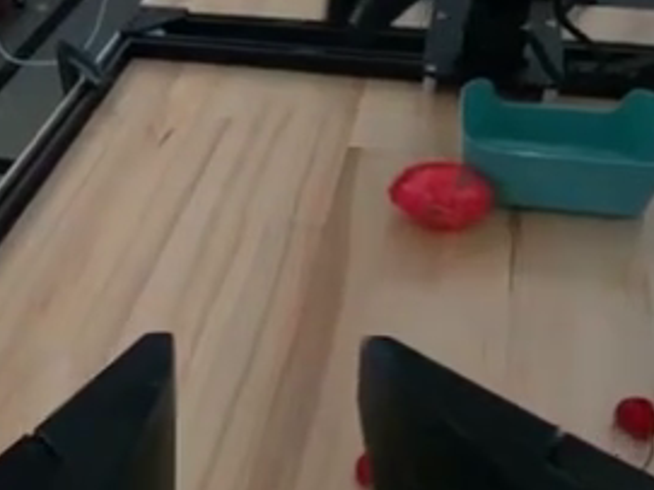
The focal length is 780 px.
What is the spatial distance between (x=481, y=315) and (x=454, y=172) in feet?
0.388

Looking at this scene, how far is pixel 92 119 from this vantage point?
2.404 ft

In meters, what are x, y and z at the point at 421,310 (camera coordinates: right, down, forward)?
(0.063, 0.045, 0.564)

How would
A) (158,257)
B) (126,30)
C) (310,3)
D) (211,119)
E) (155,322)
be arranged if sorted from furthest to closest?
(310,3), (126,30), (211,119), (158,257), (155,322)

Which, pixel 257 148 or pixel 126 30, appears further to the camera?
pixel 126 30

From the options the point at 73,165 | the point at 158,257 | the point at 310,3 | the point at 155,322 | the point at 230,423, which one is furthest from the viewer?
the point at 310,3

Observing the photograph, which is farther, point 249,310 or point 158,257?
point 158,257

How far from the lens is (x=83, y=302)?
0.556 meters

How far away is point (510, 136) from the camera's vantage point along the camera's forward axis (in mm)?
715

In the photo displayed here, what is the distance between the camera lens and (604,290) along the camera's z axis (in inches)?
23.03

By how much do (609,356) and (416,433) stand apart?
487mm

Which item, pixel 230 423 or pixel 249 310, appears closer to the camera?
pixel 230 423

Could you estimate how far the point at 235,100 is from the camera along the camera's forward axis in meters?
0.761

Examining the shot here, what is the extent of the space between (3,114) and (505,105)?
198.8 centimetres

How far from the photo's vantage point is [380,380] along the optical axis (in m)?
0.098

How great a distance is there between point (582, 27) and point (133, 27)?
473 millimetres

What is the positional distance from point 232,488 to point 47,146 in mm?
383

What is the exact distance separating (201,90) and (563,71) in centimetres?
33.8

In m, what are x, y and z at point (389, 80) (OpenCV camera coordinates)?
(0.058, -0.162, 0.790)

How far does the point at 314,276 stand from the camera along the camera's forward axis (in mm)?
585

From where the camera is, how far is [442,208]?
610mm

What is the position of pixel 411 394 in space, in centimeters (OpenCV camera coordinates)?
(0.9, 1.7, 8.9)

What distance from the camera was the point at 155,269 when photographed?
1.919 feet
